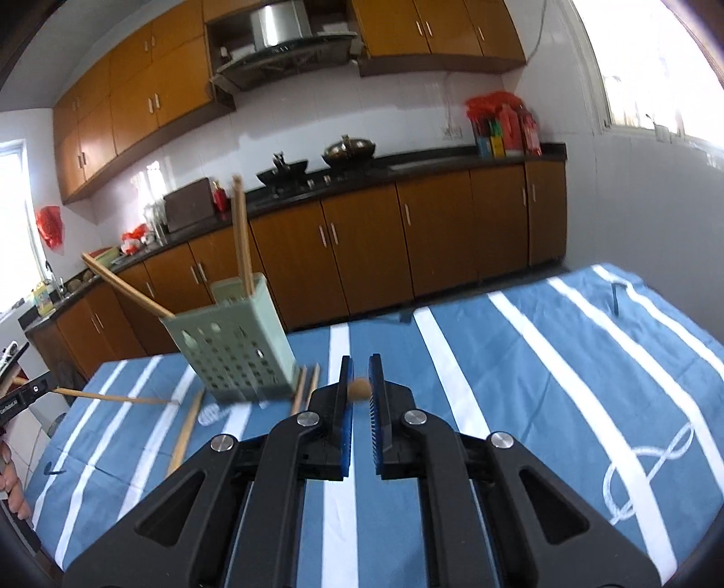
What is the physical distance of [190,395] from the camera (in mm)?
345

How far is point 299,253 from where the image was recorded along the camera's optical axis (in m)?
1.41

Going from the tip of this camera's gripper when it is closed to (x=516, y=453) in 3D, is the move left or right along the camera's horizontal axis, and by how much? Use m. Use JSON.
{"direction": "right", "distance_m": 0.039}

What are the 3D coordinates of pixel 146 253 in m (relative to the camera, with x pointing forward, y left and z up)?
(1.310, 1.300, 0.246)

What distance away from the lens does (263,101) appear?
1.49 metres

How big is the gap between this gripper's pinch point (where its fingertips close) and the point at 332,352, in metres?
0.27

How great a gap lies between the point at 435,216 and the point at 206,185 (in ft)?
5.04

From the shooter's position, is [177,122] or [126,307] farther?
[126,307]

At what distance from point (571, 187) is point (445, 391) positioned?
1.81m

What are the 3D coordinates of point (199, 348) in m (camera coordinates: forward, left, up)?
(0.283, 0.189, -0.065)

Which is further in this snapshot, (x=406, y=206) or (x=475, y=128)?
(x=475, y=128)

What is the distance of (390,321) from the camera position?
43.0 cm

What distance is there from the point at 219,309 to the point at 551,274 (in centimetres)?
193.3

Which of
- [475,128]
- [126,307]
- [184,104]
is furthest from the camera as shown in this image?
[475,128]

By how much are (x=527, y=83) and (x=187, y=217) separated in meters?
2.63

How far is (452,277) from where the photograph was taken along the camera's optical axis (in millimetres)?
1561

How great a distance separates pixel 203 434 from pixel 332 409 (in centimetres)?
30.2

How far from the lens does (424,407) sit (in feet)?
0.89

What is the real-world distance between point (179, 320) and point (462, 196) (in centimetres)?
142.7

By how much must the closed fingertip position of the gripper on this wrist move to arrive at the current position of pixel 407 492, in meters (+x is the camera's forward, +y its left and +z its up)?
(0.060, -0.038, -0.131)

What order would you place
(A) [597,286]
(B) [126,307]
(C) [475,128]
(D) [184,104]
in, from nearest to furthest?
(A) [597,286], (D) [184,104], (B) [126,307], (C) [475,128]

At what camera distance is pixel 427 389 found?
29.4cm

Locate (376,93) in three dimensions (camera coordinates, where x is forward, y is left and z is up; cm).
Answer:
(155.3, -10.1, 136.5)

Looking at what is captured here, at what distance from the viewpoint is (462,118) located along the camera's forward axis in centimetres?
165.9

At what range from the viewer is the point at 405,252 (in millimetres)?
1463

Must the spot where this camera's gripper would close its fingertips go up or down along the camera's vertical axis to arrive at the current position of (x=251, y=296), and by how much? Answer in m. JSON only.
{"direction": "up", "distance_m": 0.034}
